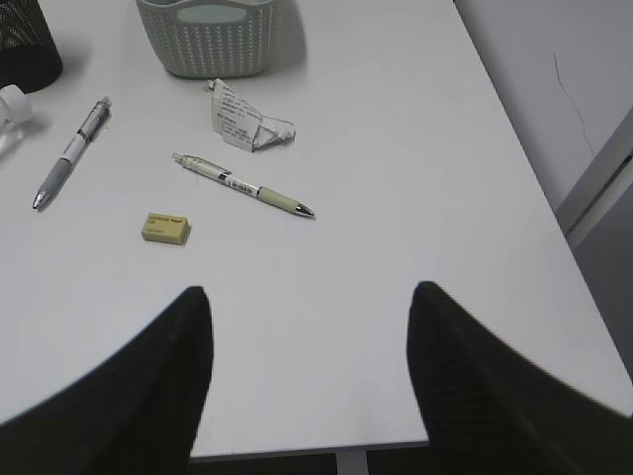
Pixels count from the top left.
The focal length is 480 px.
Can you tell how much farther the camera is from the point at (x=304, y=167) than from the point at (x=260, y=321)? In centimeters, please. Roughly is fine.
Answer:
about 10 cm
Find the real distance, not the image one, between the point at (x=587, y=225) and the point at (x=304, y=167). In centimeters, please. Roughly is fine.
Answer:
about 26 cm
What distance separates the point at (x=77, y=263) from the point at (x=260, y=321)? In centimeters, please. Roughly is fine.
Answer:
about 15 cm
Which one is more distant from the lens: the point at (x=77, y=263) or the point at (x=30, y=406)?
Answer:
the point at (x=77, y=263)
